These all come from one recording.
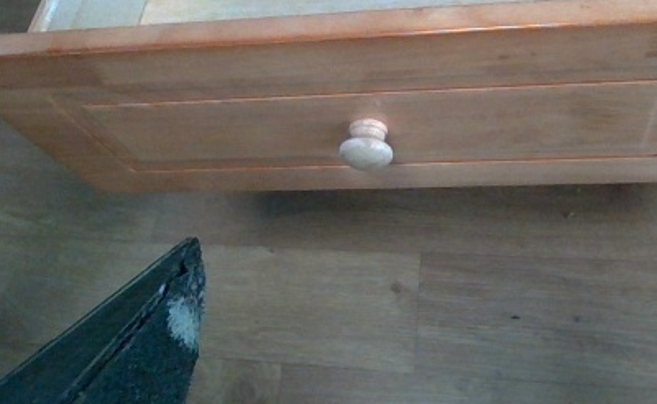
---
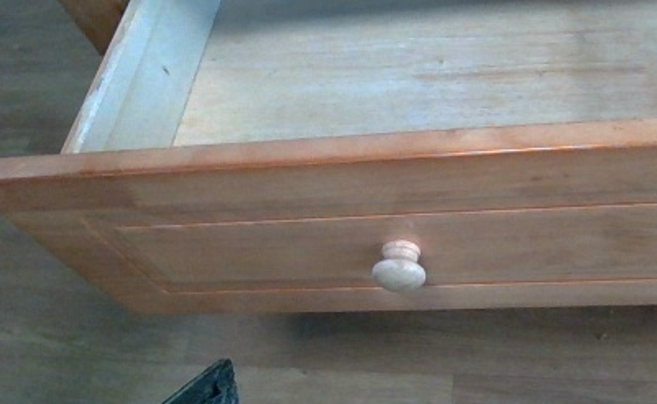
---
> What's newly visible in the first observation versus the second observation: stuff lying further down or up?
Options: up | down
down
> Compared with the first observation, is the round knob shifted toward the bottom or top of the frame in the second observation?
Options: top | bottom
bottom
